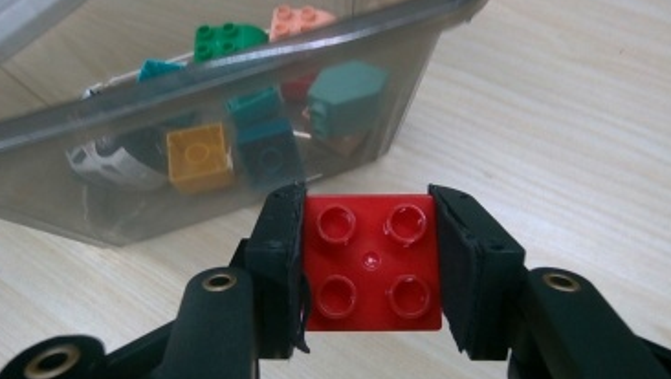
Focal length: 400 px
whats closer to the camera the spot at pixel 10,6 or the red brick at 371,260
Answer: The red brick at 371,260.
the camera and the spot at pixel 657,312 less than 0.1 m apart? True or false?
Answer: False.
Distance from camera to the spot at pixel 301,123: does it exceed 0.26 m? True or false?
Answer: False.
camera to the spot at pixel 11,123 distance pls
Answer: 0.109 m.
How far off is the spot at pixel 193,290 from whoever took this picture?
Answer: 0.068 m.
